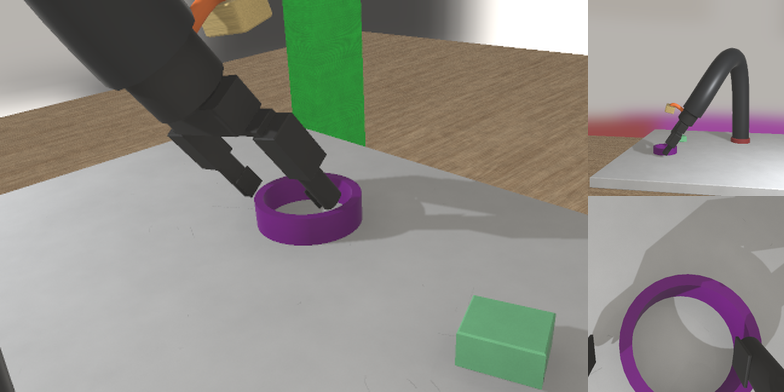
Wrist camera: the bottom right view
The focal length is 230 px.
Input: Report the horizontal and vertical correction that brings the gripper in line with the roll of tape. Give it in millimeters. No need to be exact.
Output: right: 51 millimetres / up: 8 millimetres
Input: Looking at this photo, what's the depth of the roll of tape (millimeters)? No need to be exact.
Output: 161 millimetres
